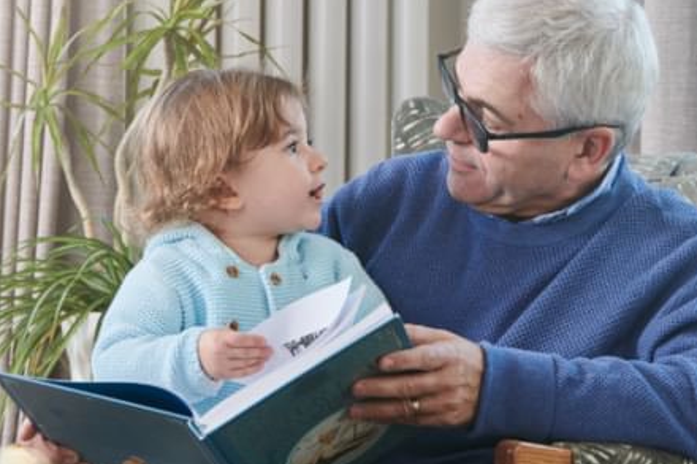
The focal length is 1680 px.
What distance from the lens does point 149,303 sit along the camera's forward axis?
5.85 feet

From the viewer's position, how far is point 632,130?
196cm

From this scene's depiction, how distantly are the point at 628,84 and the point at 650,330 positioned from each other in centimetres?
31

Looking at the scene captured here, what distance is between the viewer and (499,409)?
1.64 metres

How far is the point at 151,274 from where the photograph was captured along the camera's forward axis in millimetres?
1813

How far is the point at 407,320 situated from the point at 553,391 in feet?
1.10

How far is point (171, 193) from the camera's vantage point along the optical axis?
1.86 meters

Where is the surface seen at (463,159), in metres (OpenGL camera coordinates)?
(0.13, 0.08, -1.94)

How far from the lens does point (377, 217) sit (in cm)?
203

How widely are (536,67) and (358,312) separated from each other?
1.20 ft

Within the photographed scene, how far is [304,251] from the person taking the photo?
1.91 m

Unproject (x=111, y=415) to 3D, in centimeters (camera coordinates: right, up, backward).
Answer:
(-21, -17, -152)

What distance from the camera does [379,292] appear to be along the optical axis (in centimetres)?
189

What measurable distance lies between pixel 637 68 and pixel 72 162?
152cm

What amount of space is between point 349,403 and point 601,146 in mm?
513

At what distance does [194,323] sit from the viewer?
181cm

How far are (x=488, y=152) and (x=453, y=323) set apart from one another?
20cm

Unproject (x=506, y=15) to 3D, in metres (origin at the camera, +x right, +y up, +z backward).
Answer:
(0.18, 0.25, -1.92)

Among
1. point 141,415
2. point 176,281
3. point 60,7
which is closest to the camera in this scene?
point 141,415

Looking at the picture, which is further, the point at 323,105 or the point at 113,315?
the point at 323,105

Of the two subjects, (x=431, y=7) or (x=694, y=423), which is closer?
(x=694, y=423)

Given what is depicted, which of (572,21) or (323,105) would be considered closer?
(572,21)

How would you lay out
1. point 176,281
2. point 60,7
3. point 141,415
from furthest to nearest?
point 60,7 → point 176,281 → point 141,415
